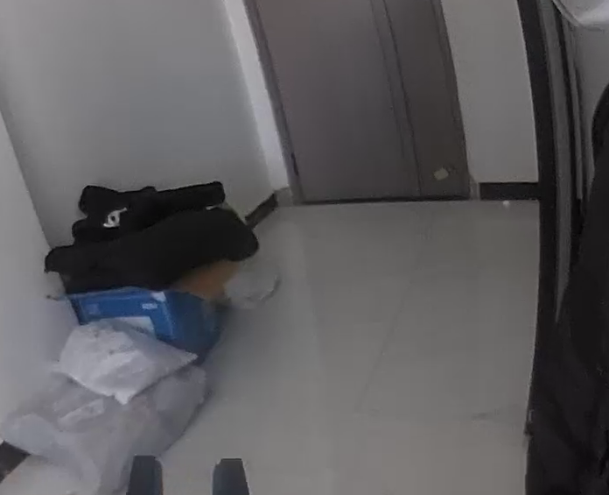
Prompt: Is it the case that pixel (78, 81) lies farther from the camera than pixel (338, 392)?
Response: yes

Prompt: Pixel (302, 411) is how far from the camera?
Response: Pixel (302, 411) lies at roughly 1.16 m from the camera.

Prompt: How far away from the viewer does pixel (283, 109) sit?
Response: Looking through the camera, pixel (283, 109) is about 2.46 m away.

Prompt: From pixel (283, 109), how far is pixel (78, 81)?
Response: The actual distance between pixel (283, 109) and pixel (78, 81) is close to 1.19 m.

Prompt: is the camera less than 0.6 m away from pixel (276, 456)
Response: no

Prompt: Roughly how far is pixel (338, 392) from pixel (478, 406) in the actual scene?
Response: The estimated distance from pixel (478, 406) to pixel (338, 392) is 0.32 m.

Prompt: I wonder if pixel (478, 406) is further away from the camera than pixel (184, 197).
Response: no

